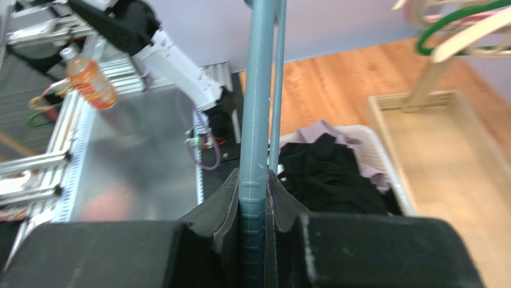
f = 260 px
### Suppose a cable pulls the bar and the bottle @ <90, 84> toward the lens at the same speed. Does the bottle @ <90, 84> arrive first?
No

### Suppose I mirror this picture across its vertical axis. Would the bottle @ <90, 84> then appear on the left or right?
Right

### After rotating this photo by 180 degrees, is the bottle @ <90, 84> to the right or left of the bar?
Right

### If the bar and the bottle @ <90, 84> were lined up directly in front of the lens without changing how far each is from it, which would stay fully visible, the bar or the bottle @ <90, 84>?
The bar

